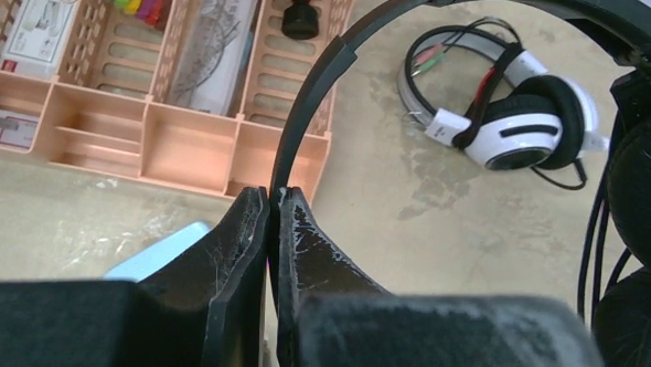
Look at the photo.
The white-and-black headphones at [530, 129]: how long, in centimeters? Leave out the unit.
20.8
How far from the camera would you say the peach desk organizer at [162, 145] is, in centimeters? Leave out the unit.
46.2
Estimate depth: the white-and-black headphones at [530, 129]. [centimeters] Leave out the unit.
46.5
